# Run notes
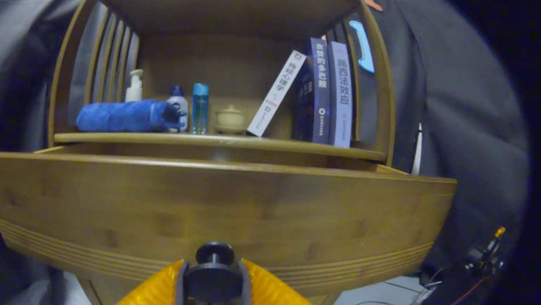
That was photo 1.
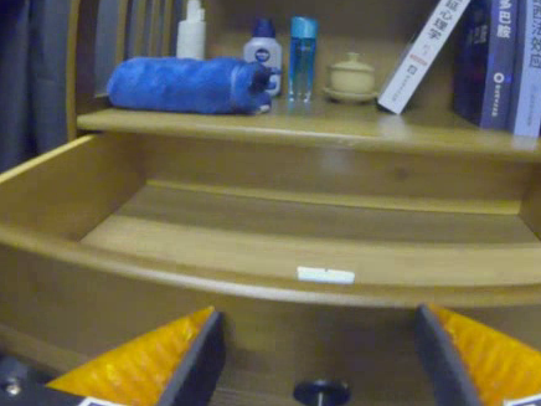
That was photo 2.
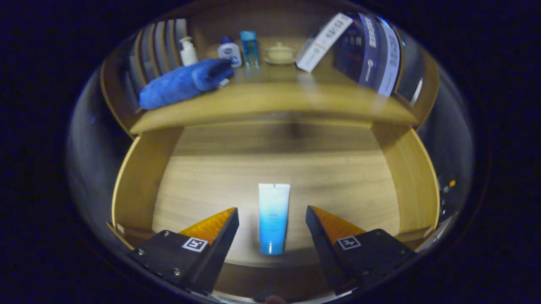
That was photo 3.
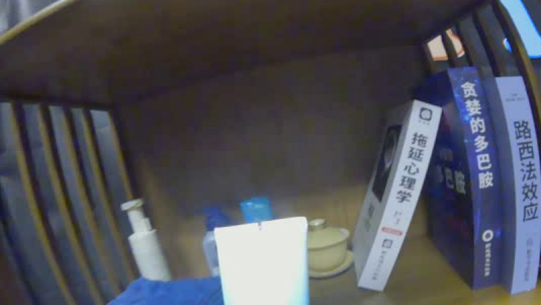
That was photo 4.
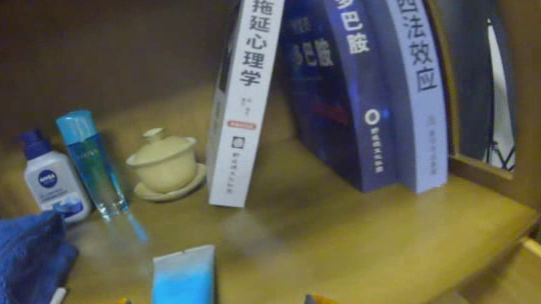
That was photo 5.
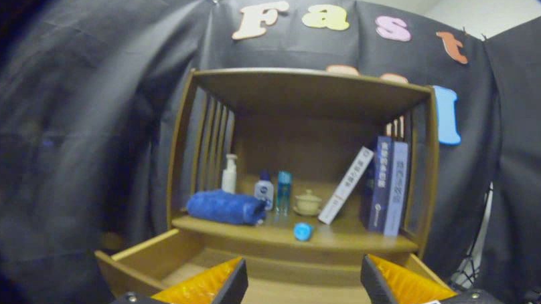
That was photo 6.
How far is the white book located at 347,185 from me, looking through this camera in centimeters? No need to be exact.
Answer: Roughly 54 cm
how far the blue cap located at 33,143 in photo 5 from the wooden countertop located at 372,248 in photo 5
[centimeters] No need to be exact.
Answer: Roughly 36 cm
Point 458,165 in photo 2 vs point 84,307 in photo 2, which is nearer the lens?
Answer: Point 84,307 in photo 2
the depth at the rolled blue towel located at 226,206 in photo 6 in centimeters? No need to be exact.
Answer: Roughly 45 cm
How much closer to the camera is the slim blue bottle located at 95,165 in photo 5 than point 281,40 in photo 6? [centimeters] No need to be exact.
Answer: 61 cm
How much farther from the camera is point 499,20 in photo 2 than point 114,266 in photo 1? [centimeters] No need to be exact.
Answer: 27 cm
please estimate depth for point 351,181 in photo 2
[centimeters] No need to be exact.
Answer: Roughly 46 cm
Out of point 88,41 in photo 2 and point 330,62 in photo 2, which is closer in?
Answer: Point 88,41 in photo 2
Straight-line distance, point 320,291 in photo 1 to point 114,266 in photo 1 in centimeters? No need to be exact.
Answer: Roughly 19 cm
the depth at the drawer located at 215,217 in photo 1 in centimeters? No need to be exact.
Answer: Roughly 13 cm
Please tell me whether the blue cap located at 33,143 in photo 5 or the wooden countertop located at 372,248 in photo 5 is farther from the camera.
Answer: The blue cap
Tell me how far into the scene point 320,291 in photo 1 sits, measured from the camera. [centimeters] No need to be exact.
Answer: Roughly 16 cm
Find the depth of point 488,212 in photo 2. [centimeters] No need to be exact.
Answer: Roughly 45 cm
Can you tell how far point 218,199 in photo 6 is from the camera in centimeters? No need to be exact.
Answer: Roughly 47 cm
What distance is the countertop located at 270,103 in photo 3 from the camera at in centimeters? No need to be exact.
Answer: Roughly 16 cm
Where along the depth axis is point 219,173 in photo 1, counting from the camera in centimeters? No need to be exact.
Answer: Roughly 13 cm
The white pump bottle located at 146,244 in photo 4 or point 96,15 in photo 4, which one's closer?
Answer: Point 96,15 in photo 4
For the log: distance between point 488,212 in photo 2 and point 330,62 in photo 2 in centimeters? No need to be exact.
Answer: Roughly 38 cm
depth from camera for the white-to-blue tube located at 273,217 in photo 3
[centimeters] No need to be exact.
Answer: Roughly 16 cm
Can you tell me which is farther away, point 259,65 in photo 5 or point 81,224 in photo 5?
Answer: Point 81,224 in photo 5
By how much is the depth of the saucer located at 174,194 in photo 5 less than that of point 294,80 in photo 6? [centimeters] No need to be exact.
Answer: 14 cm
